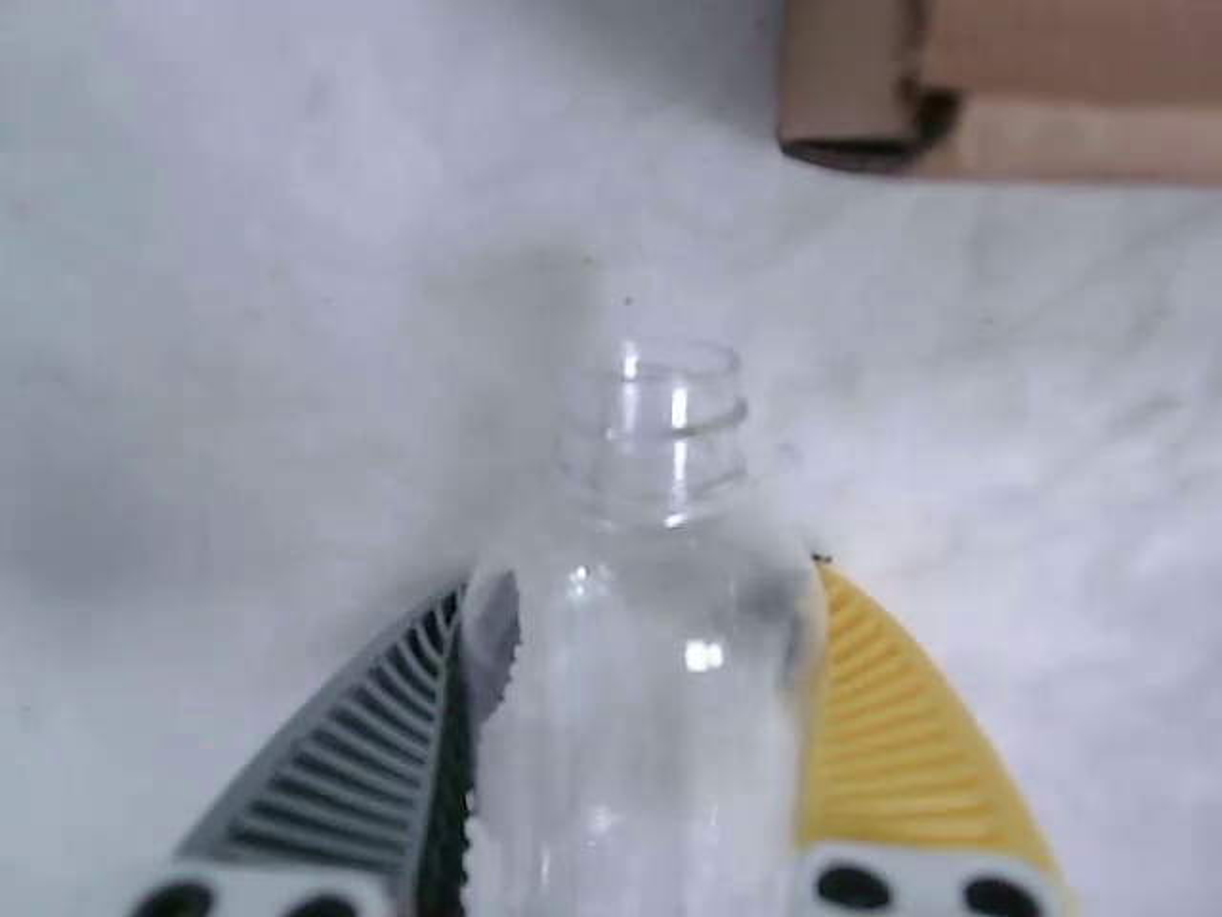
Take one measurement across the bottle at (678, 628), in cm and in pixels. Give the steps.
Actual size ≈ 5.6 cm
Opposite edges: (463, 628), (823, 628)
Size in pixels = 823 - 463 = 360 px
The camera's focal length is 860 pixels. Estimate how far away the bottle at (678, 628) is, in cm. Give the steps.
Depth = focal length × actual size / size in pixels = 860 × 5.6 / 360 = 13.4 cm
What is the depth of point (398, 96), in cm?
10.3
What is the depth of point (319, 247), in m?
0.109
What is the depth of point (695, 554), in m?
0.135
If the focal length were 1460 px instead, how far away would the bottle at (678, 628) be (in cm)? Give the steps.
Depth = focal length × actual size / size in pixels = 1460 × 5.6 / 360 = 22.7 cm
